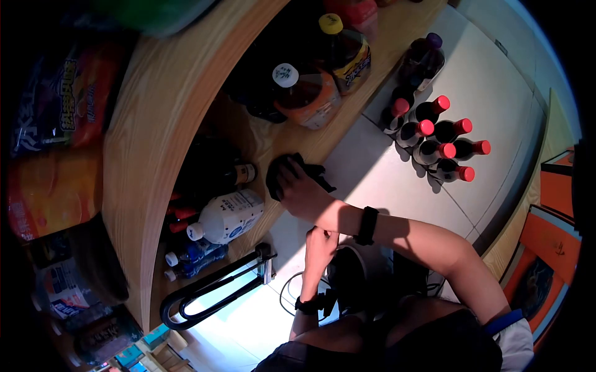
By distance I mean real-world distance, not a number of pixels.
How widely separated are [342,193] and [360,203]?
0.052 m

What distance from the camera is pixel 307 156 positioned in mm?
411

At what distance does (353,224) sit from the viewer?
0.987 ft

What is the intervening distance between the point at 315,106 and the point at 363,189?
25.9 centimetres

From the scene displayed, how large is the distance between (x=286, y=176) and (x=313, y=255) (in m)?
0.177

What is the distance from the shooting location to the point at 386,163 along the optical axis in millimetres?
422

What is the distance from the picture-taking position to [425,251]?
0.228m

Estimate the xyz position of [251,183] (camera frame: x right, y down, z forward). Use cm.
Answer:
(-10.8, -0.9, 46.4)

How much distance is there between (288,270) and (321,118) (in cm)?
45.6

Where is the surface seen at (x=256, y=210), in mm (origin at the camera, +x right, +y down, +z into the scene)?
(-87, 51, 413)

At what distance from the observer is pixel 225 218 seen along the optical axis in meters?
0.332

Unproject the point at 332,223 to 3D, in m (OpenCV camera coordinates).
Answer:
(0.060, 0.058, 0.303)

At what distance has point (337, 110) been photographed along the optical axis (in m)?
0.360

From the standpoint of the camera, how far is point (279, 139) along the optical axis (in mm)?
430

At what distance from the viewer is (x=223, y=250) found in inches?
20.09

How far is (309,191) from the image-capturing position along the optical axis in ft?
1.109

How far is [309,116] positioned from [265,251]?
1.387ft

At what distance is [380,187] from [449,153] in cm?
21.7
